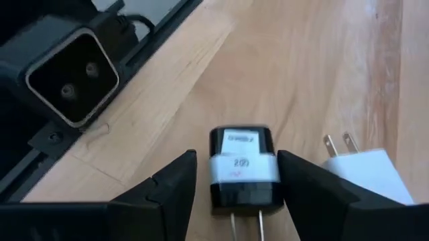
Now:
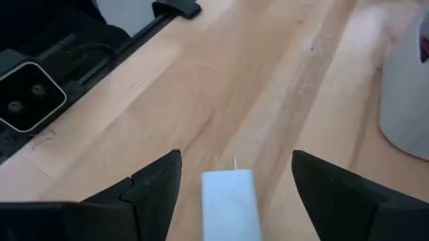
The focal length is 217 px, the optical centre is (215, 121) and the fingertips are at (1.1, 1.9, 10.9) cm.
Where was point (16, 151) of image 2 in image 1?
[65, 152]
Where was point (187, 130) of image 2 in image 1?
[272, 111]
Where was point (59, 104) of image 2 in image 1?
[111, 89]
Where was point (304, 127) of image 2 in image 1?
[400, 99]
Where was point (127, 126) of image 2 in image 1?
[197, 110]
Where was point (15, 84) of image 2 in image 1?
[68, 61]
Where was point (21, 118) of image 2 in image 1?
[74, 108]
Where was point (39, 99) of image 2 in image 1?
[92, 82]
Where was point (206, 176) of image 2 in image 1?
[341, 161]
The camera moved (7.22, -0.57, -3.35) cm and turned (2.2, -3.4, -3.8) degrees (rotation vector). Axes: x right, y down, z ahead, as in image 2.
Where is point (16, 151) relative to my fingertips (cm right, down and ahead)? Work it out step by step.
Same point in image 1: (65, 152)
Lens distortion: small
With the camera's turn undone = (65, 152) rotated by (-2.2, 3.4, 3.8) degrees = (81, 150)
Shift in x = 81 - 16 = 65 px
Pixels from centre = 81 - 215 = -134 px
Depth = (focal length · move right - pixels from centre · move ahead) / shift = (217 · 7.22 - (-134) · (-3.35)) / 65 = (1566.74 - 448.9) / 65 = 1117.84 / 65 = 17.2 cm
Right of the camera ≈ -16.0 cm
Down from the camera ≈ 2.4 cm
Offset = (right, down, depth) - fingertips = (-16.0, 2.4, 17.2) - (1.1, 1.9, 10.9) = (-17.1, 0.5, 6.3) cm
Between the fingers? no
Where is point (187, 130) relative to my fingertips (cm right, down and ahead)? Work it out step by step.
Same point in image 1: (272, 111)
Lens distortion: small
With the camera's turn undone = (272, 111) rotated by (-2.2, 3.4, 3.8) degrees = (286, 124)
Shift in x = 286 - 187 = 99 px
Pixels from centre = 286 - 215 = 71 px
Depth = (focal length · move right - pixels from centre · move ahead) / shift = (217 · 7.22 - 71 · (-3.35)) / 99 = (1566.74 - (-237.85)) / 99 = 1804.59 / 99 = 18.2 cm
Right of the camera = (x - centre x) · depth / focal length = (187 - 215) · 18.2 / 217 = -2.3 cm
Down from the camera = (y - centre y) · depth / focal length = (130 - 121) · 18.2 / 217 = 0.8 cm
Offset = (right, down, depth) - fingertips = (-2.3, 0.8, 18.2) - (1.1, 1.9, 10.9) = (-3.4, -1.1, 7.3) cm
Between the fingers? no
